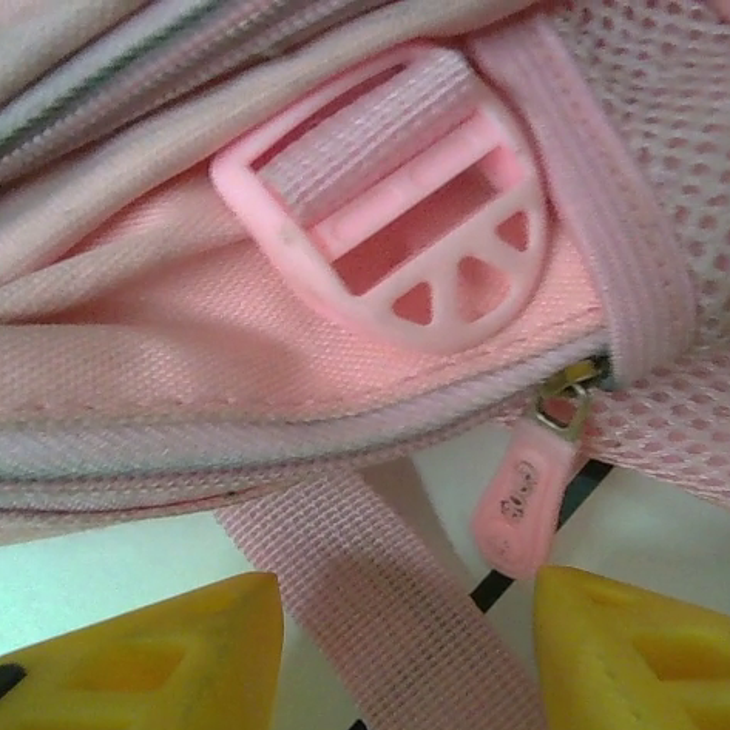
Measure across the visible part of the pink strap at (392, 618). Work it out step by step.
Physical span ~ 2.5 cm
Edge pixels: (331, 663), (456, 572)
Span in the image = sqrt((456 - 331)**2 + (663 - 572)**2) = 155 px
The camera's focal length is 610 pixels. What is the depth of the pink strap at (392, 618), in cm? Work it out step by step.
Depth = focal length * physical span / span in the image = 610 * 2.5 / 155 = 9.8 cm
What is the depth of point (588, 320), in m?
0.069
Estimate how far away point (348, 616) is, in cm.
10.0
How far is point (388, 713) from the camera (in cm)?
9.7
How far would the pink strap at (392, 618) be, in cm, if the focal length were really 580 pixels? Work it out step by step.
Depth = focal length * physical span / span in the image = 580 * 2.5 / 155 = 9.4 cm
